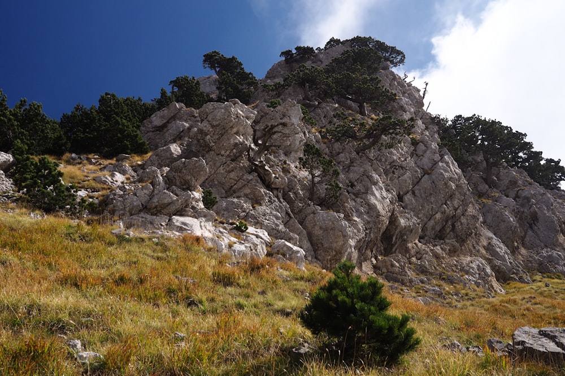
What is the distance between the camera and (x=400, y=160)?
4381 cm

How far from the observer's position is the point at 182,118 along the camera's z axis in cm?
3497

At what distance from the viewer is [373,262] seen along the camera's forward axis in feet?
109

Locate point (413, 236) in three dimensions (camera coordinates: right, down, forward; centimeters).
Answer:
(1785, 664, 3712)

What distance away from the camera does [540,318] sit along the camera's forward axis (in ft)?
56.3

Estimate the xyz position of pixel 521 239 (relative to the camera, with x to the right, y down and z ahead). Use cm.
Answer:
(4079, 874, 4669)

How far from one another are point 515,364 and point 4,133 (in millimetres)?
32107

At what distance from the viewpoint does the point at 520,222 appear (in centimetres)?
4797

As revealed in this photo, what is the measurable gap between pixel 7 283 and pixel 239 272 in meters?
6.83

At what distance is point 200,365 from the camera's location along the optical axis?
4.46 metres

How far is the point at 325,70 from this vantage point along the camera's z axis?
60.6 metres

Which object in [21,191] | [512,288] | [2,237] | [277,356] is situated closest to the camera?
[277,356]

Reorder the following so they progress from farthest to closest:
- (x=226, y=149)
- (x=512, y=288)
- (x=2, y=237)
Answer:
(x=512, y=288) → (x=226, y=149) → (x=2, y=237)

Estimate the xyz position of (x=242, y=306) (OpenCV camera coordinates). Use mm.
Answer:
(-1201, 3568, 8234)

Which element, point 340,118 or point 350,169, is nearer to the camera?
point 350,169

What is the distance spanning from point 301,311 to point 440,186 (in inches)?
1714

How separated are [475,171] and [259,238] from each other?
55.9 metres

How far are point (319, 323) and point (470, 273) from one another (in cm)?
3778

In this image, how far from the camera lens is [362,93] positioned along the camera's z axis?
5306cm

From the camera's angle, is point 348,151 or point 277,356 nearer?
point 277,356

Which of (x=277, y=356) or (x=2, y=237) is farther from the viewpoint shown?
(x=2, y=237)

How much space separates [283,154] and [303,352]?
29.4 meters

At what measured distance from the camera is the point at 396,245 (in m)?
35.8
